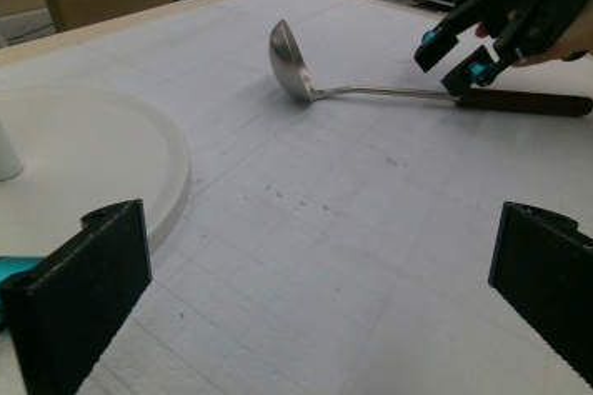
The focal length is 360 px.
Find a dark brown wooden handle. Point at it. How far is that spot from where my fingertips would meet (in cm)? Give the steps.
Where the fingertips would meet: pixel (314, 219), depth: about 11.4 cm
Dark brown wooden handle: pixel (487, 99), depth: about 33.3 cm
Ahead = object depth - fingertip depth = 33.3 - 11.4 = 21.9 cm
Right of the fingertips: about 17.9 cm
Down from the fingertips: about -9.6 cm
Distance = sqrt(ahead^2 + right^2 + down^2) = sqrt(21.9^2 + 17.9^2 + (-9.6)^2) = 29.9 cm
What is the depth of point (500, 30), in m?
0.333
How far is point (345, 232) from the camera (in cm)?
21.0
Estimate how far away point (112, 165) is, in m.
0.223
